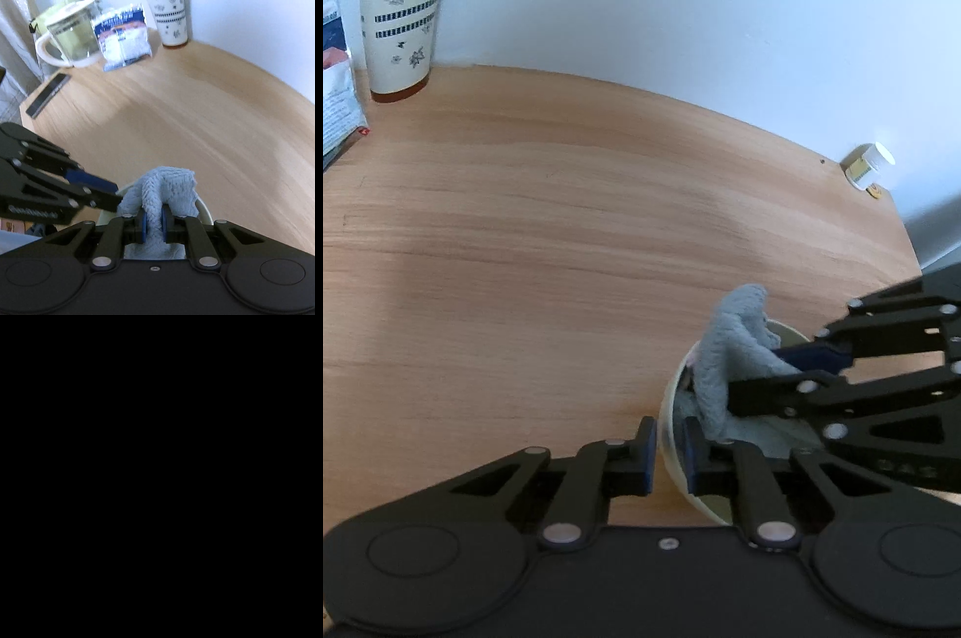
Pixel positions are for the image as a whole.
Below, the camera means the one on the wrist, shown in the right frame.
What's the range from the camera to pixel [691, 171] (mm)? Depth: 384 millimeters.
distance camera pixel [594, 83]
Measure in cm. About 41.3 centimeters.
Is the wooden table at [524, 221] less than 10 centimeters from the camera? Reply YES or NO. NO.
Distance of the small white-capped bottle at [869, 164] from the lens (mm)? The camera is 488 millimeters from the small white-capped bottle at [869, 164].
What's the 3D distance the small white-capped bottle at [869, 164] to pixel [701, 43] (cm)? Roughly 34.0 centimeters.
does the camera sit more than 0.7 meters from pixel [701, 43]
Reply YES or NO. NO.
